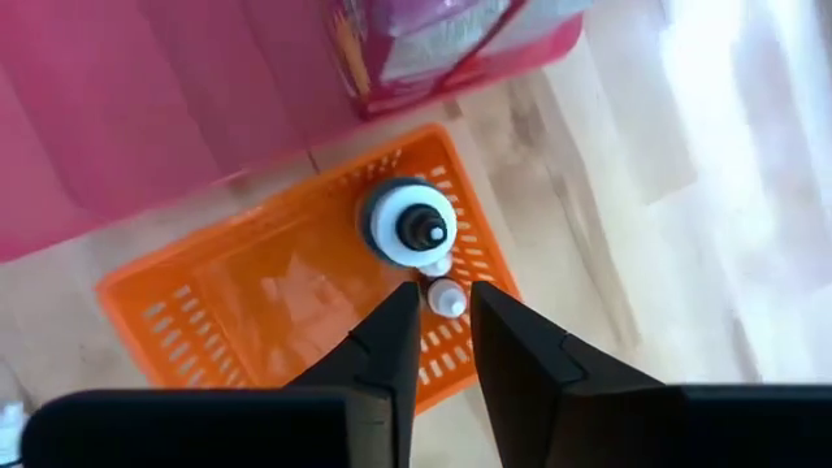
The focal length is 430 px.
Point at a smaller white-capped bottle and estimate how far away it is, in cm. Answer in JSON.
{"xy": [447, 302], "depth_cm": 20.4}
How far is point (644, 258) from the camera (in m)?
0.269
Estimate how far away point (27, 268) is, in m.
0.206
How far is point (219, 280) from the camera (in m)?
0.220
